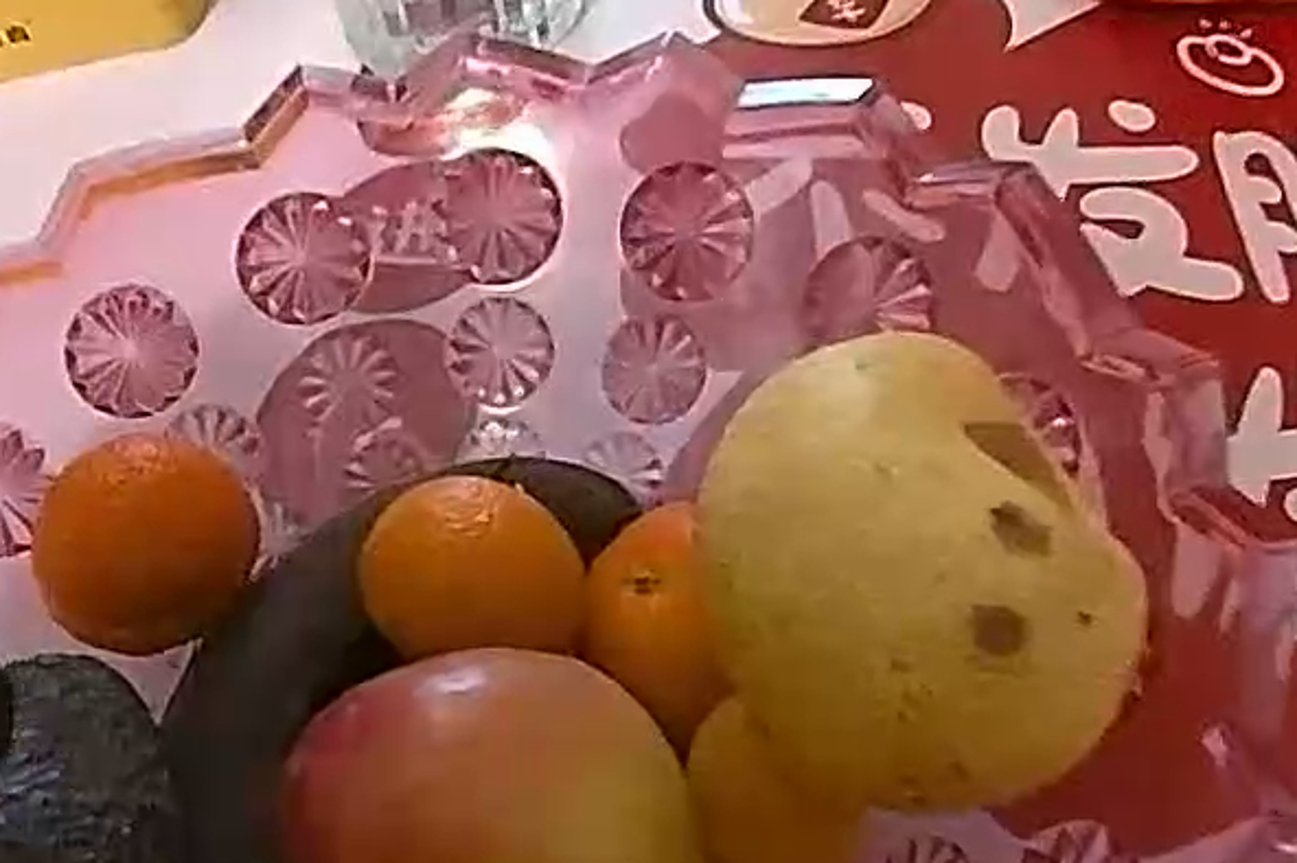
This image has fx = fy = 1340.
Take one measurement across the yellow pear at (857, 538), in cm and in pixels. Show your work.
True size ≈ 7.0 cm
Endpoints: (745, 402), (1058, 783)
Size in the image = √((1058 − 745)² + (783 − 402)²) = 493 px
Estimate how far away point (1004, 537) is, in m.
0.162
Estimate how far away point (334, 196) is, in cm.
28.6
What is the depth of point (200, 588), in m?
0.248
